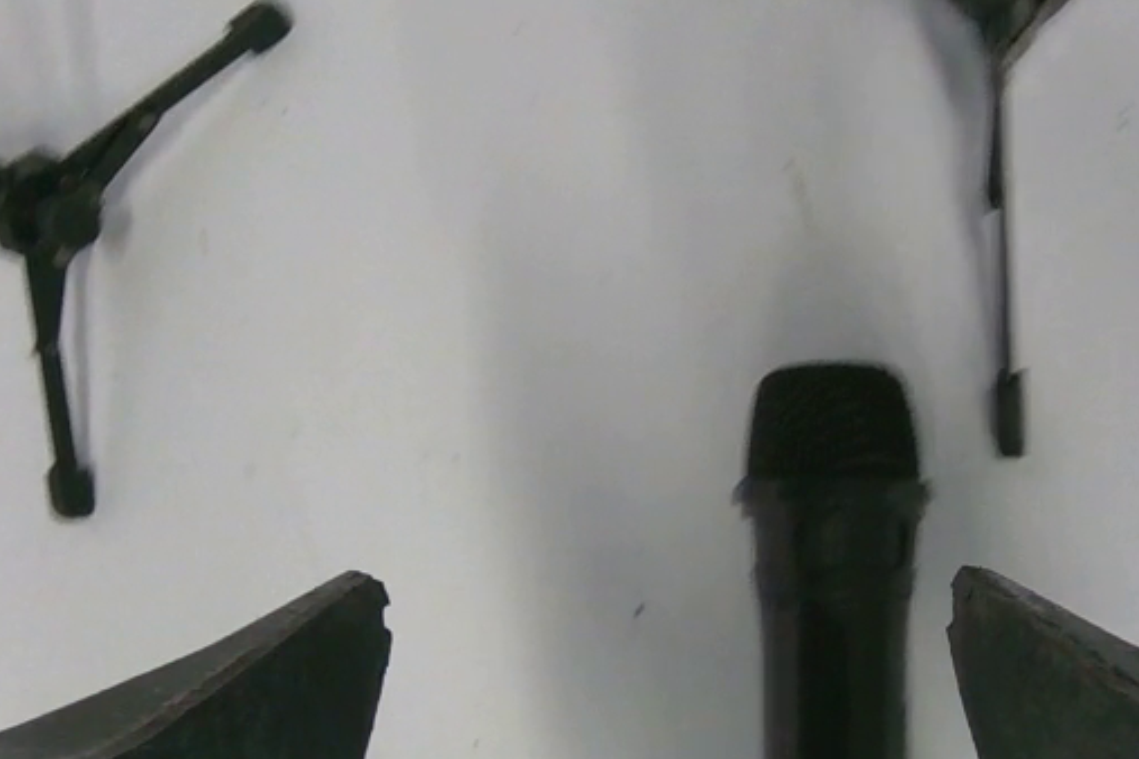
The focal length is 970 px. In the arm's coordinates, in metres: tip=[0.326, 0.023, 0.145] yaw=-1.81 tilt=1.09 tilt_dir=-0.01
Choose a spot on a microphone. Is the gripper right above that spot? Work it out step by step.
Microphone: at (832, 497)
Where the gripper would land: (819, 607)
Error right in the picture: about 0.005 m
Error up in the picture: about 0.026 m
Picture right, in the arm's axes = (cos(yaw), sin(yaw)) = (cos(-1.81), sin(-1.81)) = (-0.237, -0.972)
Picture up, in the arm's axes = (-sin(yaw), cos(yaw)) = (0.972, -0.237)
Move = error right * picture right + error up * picture up = 0.005 * (-0.237, -0.972) + 0.026 * (0.972, -0.237) = (0.024, -0.011) m
New position = tip + move = (0.326, 0.023) + (0.024, -0.011) = (0.350, 0.012) m
Length of the move = sqrt(0.024^2 + (-0.011)^2) = 0.026 m
Lined up (within 0.02 m)? 0.026 >= 0.02, so no
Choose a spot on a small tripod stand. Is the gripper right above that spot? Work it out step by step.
Small tripod stand: at (37, 194)
Where the gripper would land: (819, 607)
Error right in the picture: about -0.299 m
Error up in the picture: about 0.159 m
Picture right, in the arm's axes = (cos(yaw), sin(yaw)) = (cos(-1.81), sin(-1.81)) = (-0.237, -0.972)
Picture up, in the arm's axes = (-sin(yaw), cos(yaw)) = (0.972, -0.237)
Move = error right * picture right + error up * picture up = -0.299 * (-0.237, -0.972) + 0.159 * (0.972, -0.237) = (0.225, 0.253) m
New position = tip + move = (0.326, 0.023) + (0.225, 0.253) = (0.551, 0.276) m
Length of the move = sqrt(0.225^2 + 0.253^2) = 0.339 m
Lined up (within 0.02 m)? 0.339 >= 0.02, so no
